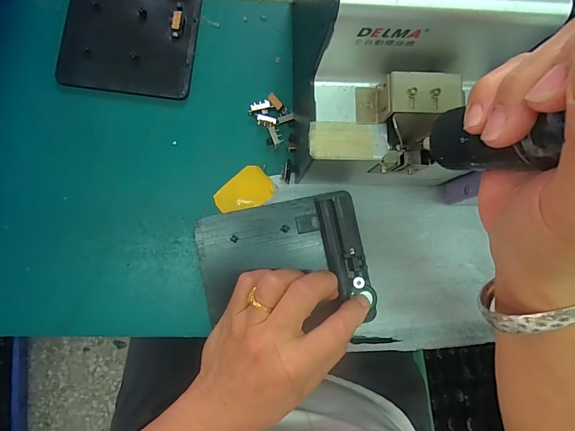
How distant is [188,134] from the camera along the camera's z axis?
0.311 m

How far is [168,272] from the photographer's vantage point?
11.67 inches

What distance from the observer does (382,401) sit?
42.4 cm

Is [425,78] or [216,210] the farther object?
[216,210]

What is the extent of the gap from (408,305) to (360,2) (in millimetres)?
230

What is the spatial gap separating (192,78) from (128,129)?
0.070 m

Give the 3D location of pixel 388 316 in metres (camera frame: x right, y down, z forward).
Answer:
(0.083, 0.085, 0.309)

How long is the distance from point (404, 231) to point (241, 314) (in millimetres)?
156

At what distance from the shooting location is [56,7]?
0.308m

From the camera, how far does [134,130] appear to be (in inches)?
11.98

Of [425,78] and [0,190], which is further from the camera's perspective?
[0,190]

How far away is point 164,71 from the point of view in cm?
31.2

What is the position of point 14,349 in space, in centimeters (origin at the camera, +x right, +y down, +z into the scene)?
(-68.1, 33.3, 86.3)

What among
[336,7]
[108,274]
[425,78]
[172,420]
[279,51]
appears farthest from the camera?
[279,51]

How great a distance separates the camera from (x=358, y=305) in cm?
27.2

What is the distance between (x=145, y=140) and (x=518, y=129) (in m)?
0.264

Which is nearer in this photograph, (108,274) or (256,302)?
(256,302)

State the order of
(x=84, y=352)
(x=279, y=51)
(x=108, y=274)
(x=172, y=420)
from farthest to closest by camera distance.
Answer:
(x=84, y=352), (x=279, y=51), (x=108, y=274), (x=172, y=420)

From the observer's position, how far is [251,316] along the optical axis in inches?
9.89

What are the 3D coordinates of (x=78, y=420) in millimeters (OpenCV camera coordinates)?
(-556, 546, 926)

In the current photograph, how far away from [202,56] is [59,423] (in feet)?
3.465

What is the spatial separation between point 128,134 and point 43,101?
0.072m

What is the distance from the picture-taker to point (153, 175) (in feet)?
1.002
